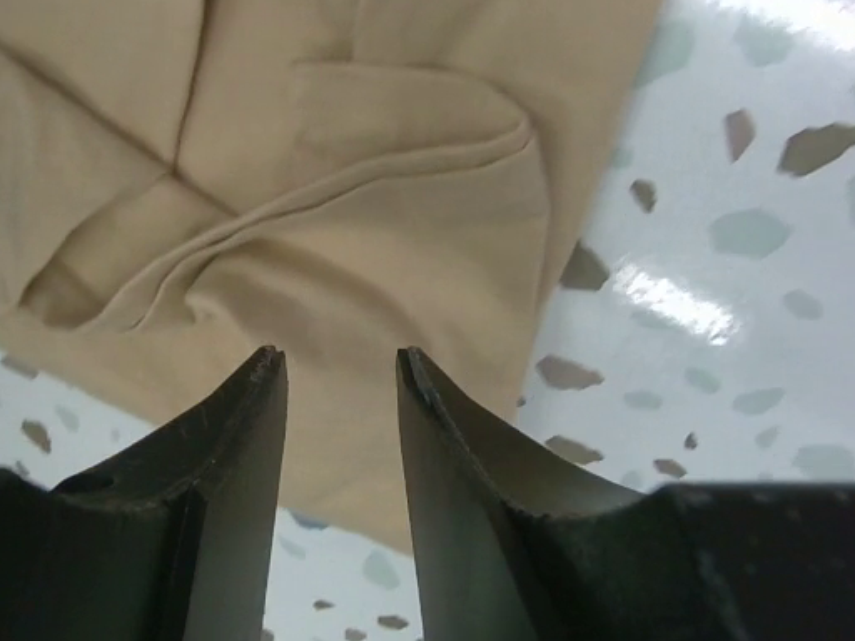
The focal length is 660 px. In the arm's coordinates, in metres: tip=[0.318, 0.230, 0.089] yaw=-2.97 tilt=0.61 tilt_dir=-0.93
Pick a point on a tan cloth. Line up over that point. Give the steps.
Tan cloth: pixel (192, 116)
Going straight down, the gripper lands at: (405, 267)
Offset right in the image: about -0.075 m
Offset up in the image: about 0.044 m
Image right, in the arm's axes = (cos(yaw), sin(yaw)) = (cos(-2.97), sin(-2.97)) = (-0.985, -0.171)
Image up, in the arm's axes = (-sin(yaw), cos(yaw)) = (0.171, -0.985)
Move = offset right * image right + offset up * image up = -0.075 * (-0.985, -0.171) + 0.044 * (0.171, -0.985) = (0.081, -0.031) m
Goal = tip + move = (0.318, 0.230) + (0.081, -0.031) = (0.399, 0.199) m
Length of the move = sqrt(0.081^2 + (-0.031)^2) = 0.087 m
Lined up to begin with (within 0.02 m)? 0.087 >= 0.02, so no
